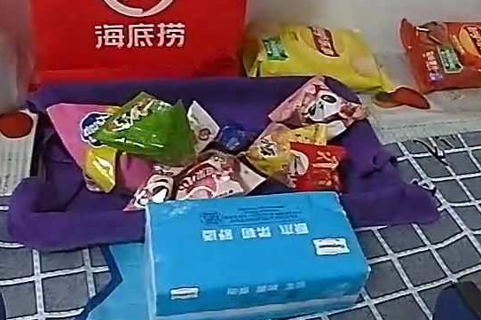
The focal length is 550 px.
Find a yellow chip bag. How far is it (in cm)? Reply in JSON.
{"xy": [312, 54], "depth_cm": 65.8}
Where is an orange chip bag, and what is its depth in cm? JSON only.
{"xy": [464, 54], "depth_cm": 70.6}
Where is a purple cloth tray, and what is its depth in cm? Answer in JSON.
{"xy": [51, 217], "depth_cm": 41.5}
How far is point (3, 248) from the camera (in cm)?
42.8
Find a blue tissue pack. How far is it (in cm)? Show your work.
Position in the image: (250, 253)
Endpoints: (147, 266), (362, 252)
Apparent span = √((362 - 147)² + (266 - 252)²) = 215 px
Real span ≈ 15.5 cm
Depth = focal length · real span / apparent span = 550 · 15.5 / 215 = 39.7 cm
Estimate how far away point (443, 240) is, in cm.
47.2
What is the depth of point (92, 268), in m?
0.423
